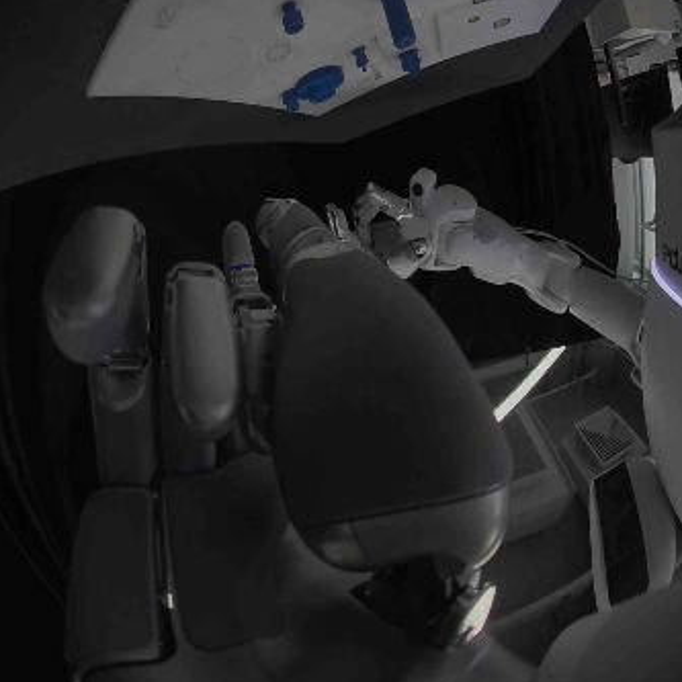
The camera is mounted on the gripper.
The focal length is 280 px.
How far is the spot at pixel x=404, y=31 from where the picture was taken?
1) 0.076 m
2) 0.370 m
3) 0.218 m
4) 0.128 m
4)
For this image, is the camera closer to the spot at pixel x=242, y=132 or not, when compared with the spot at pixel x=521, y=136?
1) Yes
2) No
1)
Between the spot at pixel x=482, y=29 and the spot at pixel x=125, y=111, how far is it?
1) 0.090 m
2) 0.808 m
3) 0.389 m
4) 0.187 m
3)
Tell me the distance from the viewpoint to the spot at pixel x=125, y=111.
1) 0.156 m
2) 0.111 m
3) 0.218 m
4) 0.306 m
1)
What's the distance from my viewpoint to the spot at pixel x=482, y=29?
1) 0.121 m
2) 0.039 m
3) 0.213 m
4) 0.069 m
3)
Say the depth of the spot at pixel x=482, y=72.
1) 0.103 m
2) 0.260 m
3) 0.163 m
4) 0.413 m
4)
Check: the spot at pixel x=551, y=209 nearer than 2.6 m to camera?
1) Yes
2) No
1)
